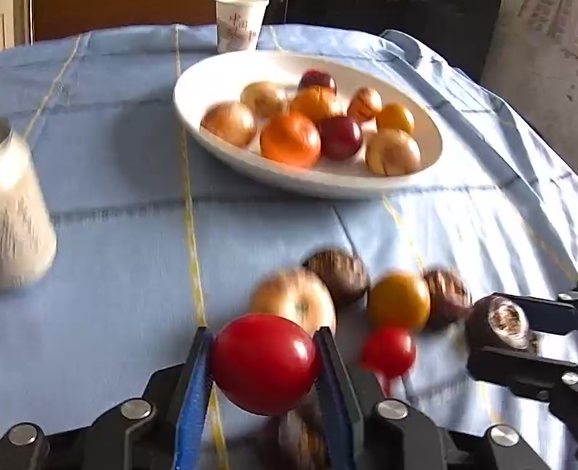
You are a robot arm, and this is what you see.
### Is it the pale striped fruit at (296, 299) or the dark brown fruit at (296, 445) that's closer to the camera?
The dark brown fruit, I think.

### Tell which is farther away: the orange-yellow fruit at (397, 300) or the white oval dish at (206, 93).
I'd go with the white oval dish.

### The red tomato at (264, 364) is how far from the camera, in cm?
Estimated at 10.0 cm.

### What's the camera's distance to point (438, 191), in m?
0.332 m or so.

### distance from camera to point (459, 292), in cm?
I'd estimate 22.4 cm.

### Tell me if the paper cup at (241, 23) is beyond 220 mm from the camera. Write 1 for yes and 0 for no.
1

